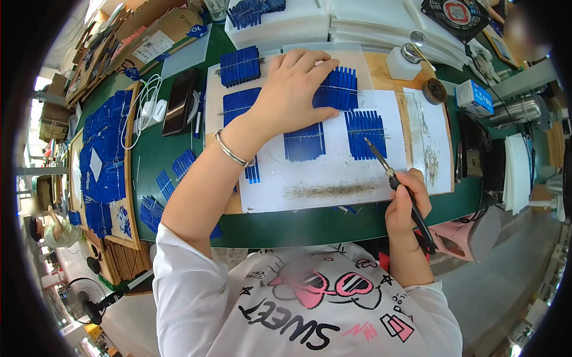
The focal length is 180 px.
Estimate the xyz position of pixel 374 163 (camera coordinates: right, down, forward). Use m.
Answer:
(0.128, -0.030, 0.288)

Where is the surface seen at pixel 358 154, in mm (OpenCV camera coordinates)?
(99, -44, 289)

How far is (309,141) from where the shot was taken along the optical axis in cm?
29.0

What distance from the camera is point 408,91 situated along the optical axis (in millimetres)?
279

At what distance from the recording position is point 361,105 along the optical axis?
280 millimetres

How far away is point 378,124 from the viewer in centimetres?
28.4

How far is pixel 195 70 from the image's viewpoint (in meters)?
0.311

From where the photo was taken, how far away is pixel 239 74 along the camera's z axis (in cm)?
27.5

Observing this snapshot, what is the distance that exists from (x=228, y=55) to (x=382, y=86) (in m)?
0.297

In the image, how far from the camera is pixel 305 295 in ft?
0.731

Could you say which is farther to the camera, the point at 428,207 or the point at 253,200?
the point at 253,200

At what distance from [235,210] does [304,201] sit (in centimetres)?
12.1

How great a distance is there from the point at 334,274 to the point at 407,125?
11.44 inches

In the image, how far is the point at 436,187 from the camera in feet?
0.930

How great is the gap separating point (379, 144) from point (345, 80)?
120mm

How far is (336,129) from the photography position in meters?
0.288

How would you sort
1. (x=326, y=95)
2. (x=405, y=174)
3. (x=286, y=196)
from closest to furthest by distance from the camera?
(x=405, y=174), (x=326, y=95), (x=286, y=196)

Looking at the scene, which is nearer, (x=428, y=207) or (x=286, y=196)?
(x=428, y=207)

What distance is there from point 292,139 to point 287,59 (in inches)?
5.04

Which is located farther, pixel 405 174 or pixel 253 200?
pixel 253 200

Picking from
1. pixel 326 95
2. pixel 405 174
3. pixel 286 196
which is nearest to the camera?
pixel 405 174

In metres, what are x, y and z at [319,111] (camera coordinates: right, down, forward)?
(0.031, -0.095, 0.238)

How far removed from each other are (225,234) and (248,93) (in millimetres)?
275
